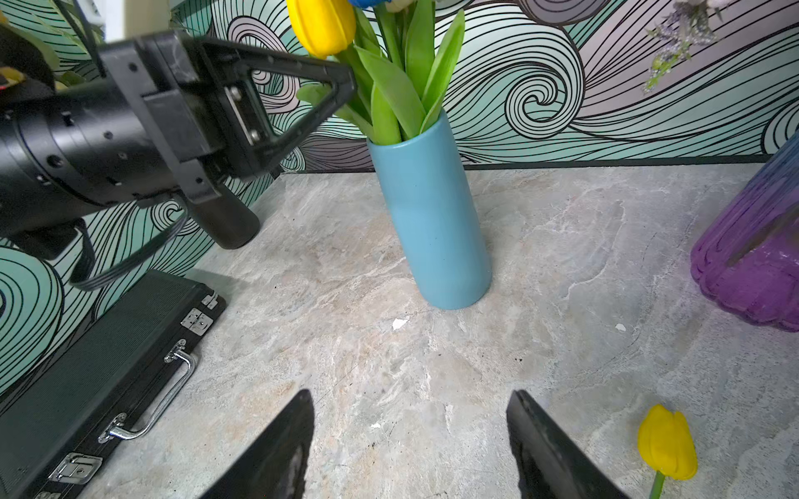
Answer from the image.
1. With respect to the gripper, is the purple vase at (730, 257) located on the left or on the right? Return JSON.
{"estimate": "right"}
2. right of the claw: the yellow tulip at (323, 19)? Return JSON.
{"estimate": false}
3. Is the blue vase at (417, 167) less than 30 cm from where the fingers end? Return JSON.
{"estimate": true}
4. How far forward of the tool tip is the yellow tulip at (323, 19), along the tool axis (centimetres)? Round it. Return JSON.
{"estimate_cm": 13}
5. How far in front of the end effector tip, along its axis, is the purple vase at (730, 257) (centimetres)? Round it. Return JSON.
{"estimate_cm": 16}
